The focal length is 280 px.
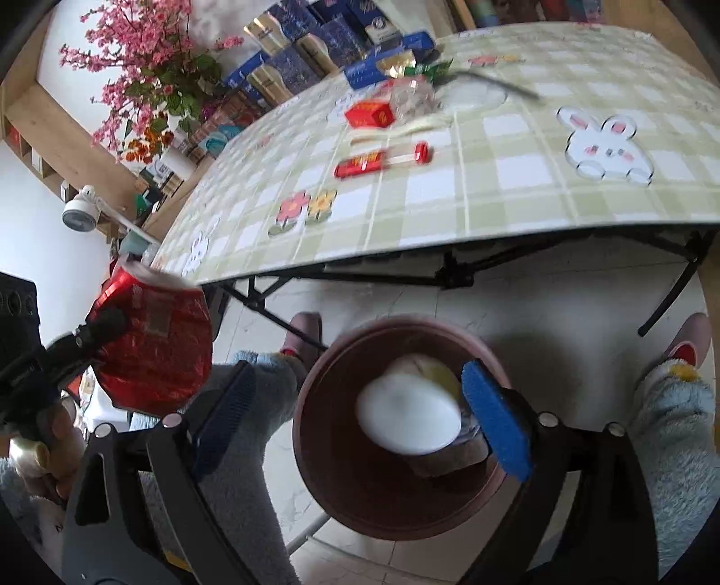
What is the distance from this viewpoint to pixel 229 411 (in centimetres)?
8.6

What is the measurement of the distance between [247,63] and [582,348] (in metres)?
1.36

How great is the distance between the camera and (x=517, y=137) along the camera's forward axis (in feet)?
0.53

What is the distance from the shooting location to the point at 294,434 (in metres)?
0.31

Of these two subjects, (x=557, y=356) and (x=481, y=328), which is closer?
(x=557, y=356)

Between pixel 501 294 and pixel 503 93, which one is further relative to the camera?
pixel 501 294

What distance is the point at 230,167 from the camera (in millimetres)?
504

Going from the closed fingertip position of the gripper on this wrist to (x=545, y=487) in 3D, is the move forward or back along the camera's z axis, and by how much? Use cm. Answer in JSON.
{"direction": "back", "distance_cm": 8.7}

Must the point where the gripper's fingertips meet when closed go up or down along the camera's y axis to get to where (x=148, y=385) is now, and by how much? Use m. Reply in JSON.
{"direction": "down", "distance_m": 0.027}

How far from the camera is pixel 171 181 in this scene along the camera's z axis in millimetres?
1116

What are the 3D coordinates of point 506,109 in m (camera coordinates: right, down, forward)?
(0.128, -0.158, 0.181)

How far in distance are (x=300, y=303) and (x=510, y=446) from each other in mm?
908

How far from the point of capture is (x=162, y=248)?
524 mm

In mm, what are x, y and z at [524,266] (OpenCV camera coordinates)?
(407, -55, 605)

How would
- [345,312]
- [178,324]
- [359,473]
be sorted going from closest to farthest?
1. [178,324]
2. [359,473]
3. [345,312]

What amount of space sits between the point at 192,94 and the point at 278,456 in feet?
4.58

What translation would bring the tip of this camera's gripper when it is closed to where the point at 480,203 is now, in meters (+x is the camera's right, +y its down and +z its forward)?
(0.071, -0.088, 0.022)

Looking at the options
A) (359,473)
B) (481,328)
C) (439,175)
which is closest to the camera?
(439,175)

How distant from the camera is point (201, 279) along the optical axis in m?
0.30

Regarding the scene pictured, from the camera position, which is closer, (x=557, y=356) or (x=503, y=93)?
(x=503, y=93)

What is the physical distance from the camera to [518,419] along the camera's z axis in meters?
0.07

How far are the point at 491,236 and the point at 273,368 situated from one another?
504 millimetres

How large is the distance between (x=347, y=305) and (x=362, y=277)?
18.27 inches

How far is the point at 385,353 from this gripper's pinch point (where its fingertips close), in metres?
0.26

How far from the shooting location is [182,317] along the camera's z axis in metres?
0.16

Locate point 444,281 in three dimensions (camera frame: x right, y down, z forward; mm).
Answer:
(109, -9, 351)

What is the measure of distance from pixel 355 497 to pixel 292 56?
41.51 inches
